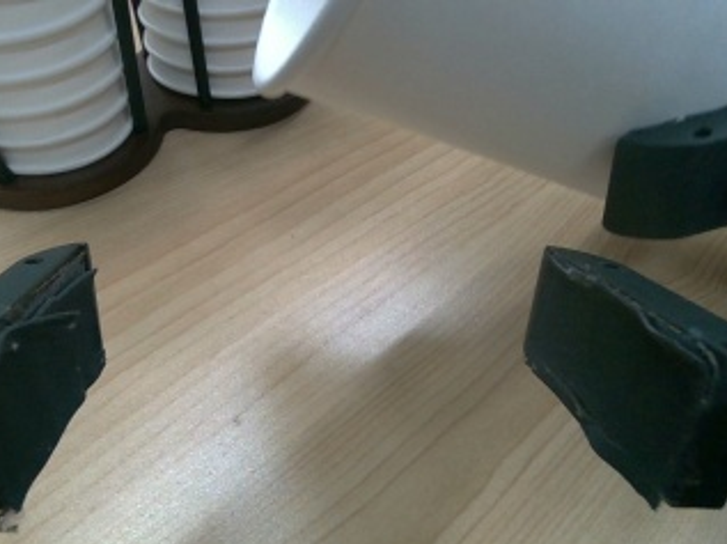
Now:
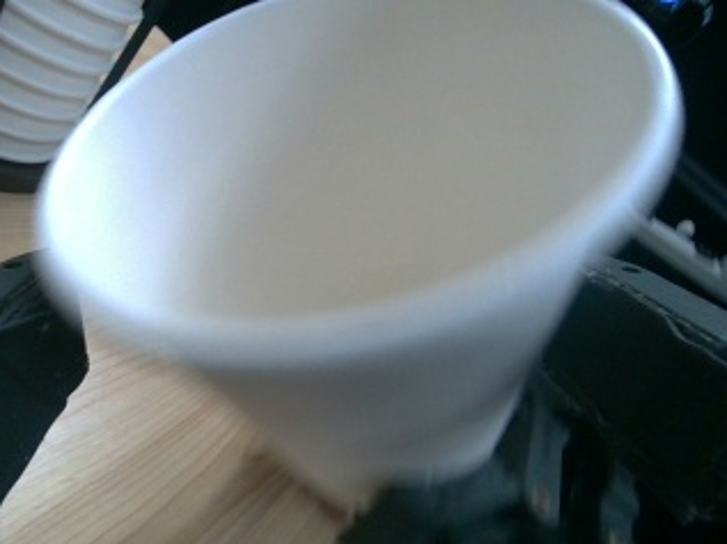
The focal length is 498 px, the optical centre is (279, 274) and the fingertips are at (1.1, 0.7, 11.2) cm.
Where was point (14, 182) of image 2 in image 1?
[268, 113]
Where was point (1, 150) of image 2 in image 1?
[245, 89]
